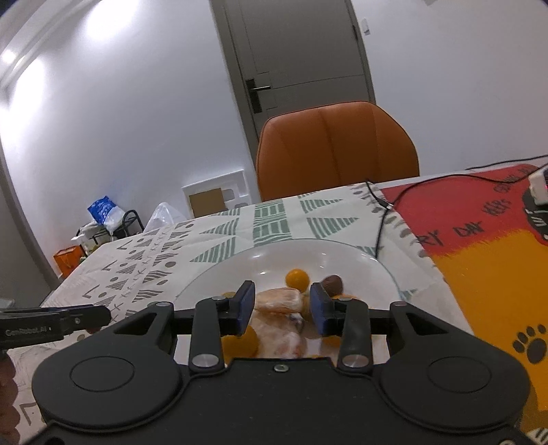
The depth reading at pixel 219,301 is 9.6 cm.
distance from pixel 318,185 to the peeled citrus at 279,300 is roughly 55.4 cm
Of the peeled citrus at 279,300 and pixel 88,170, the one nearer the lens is the peeled citrus at 279,300.
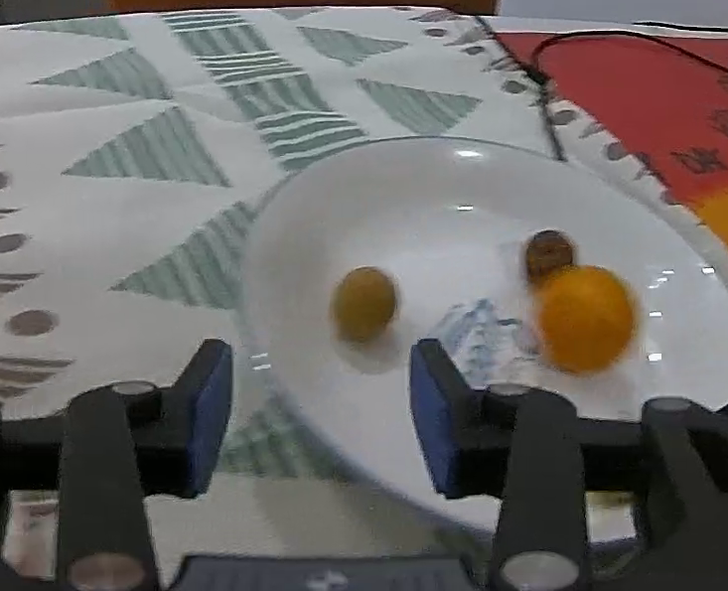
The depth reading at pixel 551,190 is 33.5 cm.
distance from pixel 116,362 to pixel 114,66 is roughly 22.0 cm
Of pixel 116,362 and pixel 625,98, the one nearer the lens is pixel 116,362.
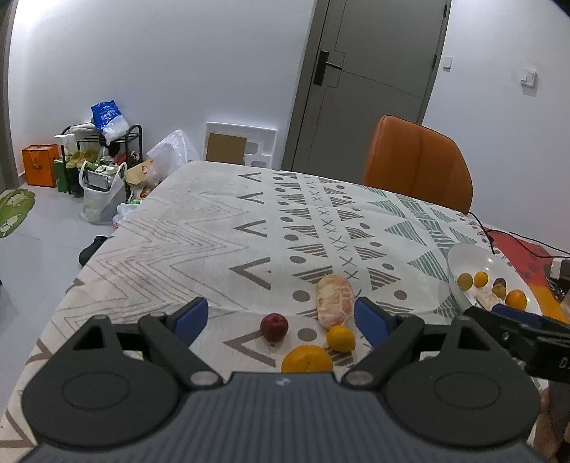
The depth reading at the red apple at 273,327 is 21.0 cm.
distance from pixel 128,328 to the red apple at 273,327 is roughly 14.1 cm
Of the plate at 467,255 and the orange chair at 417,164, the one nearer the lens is the plate.
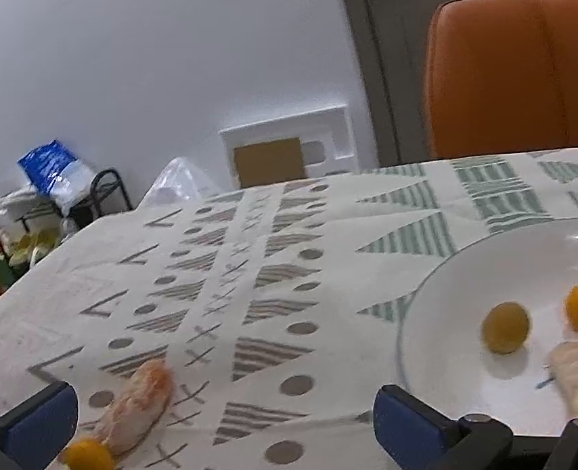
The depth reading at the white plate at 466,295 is 26.0 cm.
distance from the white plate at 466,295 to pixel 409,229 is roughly 13.1 cm
